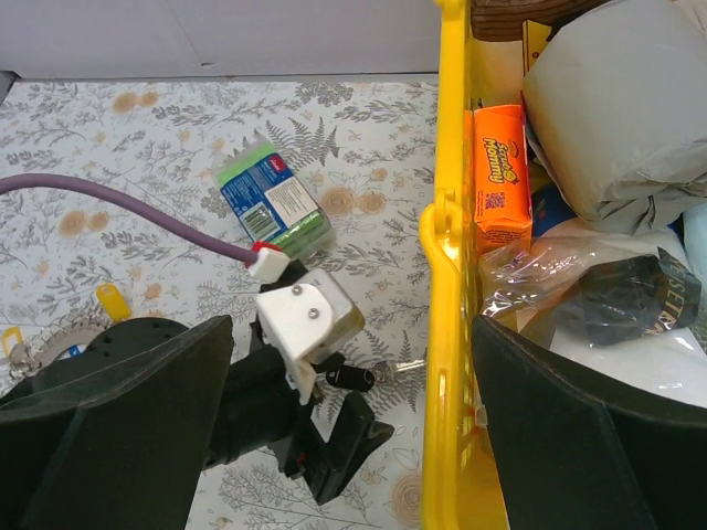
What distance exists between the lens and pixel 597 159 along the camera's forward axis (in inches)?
9.66

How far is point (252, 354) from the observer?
11.03 inches

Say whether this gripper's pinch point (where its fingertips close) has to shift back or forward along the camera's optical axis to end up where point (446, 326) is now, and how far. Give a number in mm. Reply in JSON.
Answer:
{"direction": "forward", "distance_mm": 31}

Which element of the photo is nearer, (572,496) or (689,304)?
(572,496)

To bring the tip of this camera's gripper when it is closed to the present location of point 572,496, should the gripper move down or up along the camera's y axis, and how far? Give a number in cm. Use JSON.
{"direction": "down", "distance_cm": 2.3}

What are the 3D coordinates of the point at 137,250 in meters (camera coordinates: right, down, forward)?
(-0.266, -0.024, 0.531)

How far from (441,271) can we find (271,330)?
0.11 meters

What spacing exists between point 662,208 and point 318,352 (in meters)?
0.24

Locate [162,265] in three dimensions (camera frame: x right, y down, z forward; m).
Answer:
(-0.228, -0.005, 0.515)

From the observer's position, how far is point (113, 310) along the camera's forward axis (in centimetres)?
48.4

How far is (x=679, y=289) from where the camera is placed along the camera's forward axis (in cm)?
24.5

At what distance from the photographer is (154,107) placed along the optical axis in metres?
0.62

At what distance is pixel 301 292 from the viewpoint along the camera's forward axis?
0.24 m

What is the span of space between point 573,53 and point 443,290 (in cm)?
18.6

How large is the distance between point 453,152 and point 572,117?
0.320ft

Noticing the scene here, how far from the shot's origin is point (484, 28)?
0.31 m

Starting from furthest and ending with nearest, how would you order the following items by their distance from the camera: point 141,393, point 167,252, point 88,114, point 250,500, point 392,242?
point 88,114
point 167,252
point 392,242
point 250,500
point 141,393

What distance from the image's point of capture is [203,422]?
0.12 meters

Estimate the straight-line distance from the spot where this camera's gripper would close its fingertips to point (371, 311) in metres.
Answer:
0.30

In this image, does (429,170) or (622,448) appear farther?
(429,170)

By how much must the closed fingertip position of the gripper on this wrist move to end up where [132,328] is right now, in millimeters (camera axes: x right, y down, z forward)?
(-105, 9, 58)

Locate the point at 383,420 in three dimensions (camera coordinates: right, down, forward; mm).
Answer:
(28, 140, 403)

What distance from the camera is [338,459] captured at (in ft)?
0.90

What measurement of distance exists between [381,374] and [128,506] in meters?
0.35

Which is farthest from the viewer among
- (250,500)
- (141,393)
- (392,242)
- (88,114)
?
(88,114)

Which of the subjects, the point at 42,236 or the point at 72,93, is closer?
the point at 42,236

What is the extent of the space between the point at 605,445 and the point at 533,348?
1.68 inches
